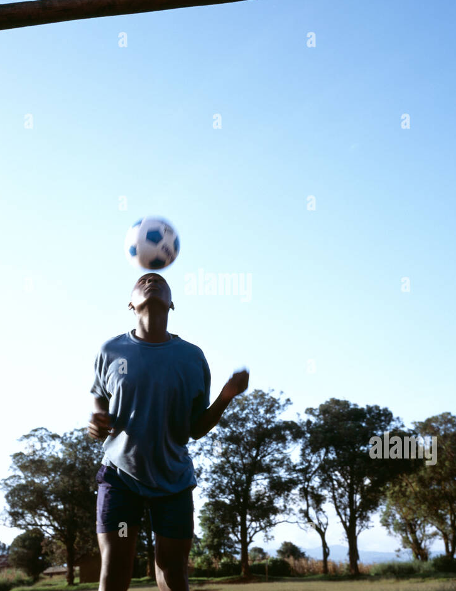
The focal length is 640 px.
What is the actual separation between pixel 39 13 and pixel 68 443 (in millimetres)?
33672

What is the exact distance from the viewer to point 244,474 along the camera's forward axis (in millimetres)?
35288

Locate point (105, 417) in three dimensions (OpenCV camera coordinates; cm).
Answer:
(-61, 61, 314)

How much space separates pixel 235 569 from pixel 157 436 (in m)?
34.6

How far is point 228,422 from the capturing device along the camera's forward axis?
35550mm

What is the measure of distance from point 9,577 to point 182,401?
122 ft

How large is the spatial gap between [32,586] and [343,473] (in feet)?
59.3

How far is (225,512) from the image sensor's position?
3388 centimetres

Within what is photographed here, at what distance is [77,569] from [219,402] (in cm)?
4388

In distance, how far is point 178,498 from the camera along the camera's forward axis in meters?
3.08

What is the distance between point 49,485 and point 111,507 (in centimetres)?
3385

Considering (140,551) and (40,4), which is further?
(140,551)

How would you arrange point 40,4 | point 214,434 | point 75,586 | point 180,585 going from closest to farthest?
point 180,585
point 40,4
point 75,586
point 214,434

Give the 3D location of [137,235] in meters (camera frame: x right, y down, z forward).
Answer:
(-0.53, -0.35, 3.71)

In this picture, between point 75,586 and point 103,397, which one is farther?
point 75,586

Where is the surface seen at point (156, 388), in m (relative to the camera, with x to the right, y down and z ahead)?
(-0.36, 0.46, 3.14)

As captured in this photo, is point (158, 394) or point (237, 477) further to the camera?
point (237, 477)

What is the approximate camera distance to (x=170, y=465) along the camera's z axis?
3066 millimetres

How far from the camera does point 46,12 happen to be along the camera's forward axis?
13.3 ft

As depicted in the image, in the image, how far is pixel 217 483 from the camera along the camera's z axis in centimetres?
3497

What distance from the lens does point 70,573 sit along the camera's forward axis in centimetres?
3371

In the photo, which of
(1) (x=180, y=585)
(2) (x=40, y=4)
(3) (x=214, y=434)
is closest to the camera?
(1) (x=180, y=585)

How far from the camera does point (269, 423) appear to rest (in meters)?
36.5
